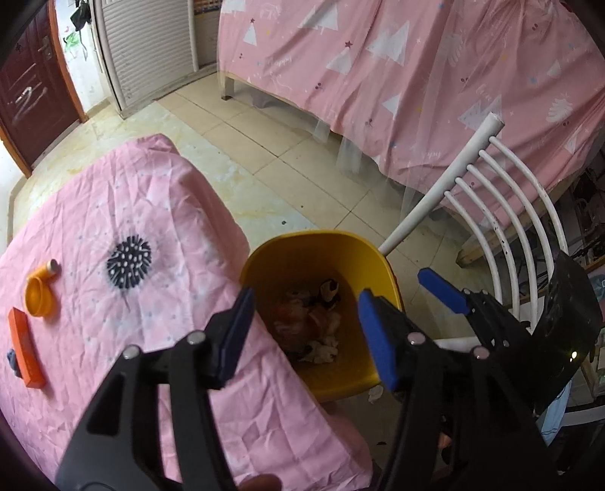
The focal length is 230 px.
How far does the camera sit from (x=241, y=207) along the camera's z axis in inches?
42.10

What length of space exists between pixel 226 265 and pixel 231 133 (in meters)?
1.353

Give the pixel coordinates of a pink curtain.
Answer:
[416, 76]

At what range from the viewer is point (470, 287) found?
3.484 ft

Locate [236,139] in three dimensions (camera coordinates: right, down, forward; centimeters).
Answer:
(-41.6, -58.8, 126.1)

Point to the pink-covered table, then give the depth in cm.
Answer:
(159, 212), 17.9 cm

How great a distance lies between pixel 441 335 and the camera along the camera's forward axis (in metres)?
0.906

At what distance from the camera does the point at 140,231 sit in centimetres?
17.0

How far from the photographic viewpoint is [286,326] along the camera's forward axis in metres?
0.429

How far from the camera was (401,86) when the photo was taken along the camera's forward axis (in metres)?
0.747

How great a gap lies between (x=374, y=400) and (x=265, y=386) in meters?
0.890

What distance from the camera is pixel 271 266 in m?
0.347

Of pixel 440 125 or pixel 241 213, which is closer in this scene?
pixel 440 125

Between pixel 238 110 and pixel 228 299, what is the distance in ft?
5.221

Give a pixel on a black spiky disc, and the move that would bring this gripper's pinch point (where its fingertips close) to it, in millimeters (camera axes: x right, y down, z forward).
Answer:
(129,261), offset (-152, -15, 27)

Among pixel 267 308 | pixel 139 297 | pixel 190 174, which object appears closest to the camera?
pixel 139 297

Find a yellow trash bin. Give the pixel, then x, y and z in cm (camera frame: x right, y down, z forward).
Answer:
(374, 261), at (10.2, 3.4, 33.5)

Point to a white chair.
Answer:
(492,212)

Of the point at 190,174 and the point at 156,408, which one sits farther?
the point at 190,174

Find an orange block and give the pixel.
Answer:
[25,348]

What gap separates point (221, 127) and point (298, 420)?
153.7cm

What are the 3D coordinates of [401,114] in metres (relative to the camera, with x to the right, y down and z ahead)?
(0.393, -0.517, 0.814)

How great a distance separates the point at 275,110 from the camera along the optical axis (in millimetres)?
1410
